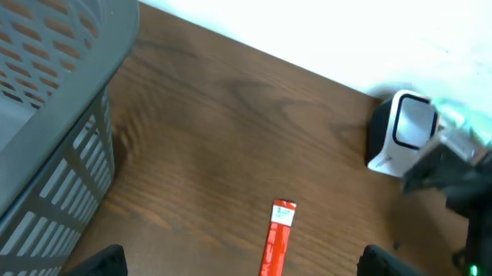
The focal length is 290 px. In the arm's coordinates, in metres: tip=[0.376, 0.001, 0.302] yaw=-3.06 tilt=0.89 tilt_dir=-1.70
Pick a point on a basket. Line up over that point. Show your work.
Basket: pixel (40, 45)
Going straight down, the gripper lands at: (179, 275)
Error right in the picture ≈ -0.145 m
Error up in the picture ≈ 0.177 m
Picture right, in the arm's axes = (cos(yaw), sin(yaw)) = (cos(-3.06), sin(-3.06)) = (-0.997, -0.082)
Picture up, in the arm's axes = (-sin(yaw), cos(yaw)) = (0.082, -0.997)
Move = error right * picture right + error up * picture up = -0.145 * (-0.997, -0.082) + 0.177 * (0.082, -0.997) = (0.159, -0.165) m
Target = tip + move = (0.376, 0.001) + (0.159, -0.165) = (0.535, -0.164) m
Distance to move = sqrt(0.159^2 + (-0.165)^2) = 0.229 m
Lined up before moving (within 0.02 m)? 0.229 >= 0.02, so no
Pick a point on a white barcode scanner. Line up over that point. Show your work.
White barcode scanner: pixel (402, 125)
Going straight down, the gripper lands at: (179, 275)
Error right in the picture ≈ 0.318 m
Error up in the picture ≈ 0.220 m
Picture right, in the arm's axes = (cos(yaw), sin(yaw)) = (cos(-3.06), sin(-3.06)) = (-0.997, -0.082)
Picture up, in the arm's axes = (-sin(yaw), cos(yaw)) = (0.082, -0.997)
Move = error right * picture right + error up * picture up = 0.318 * (-0.997, -0.082) + 0.220 * (0.082, -0.997) = (-0.299, -0.245) m
Target = tip + move = (0.376, 0.001) + (-0.299, -0.245) = (0.077, -0.244) m
Distance to move = sqrt((-0.299)^2 + (-0.245)^2) = 0.387 m
Lined up before moving (within 0.02 m)? 0.387 >= 0.02, so no
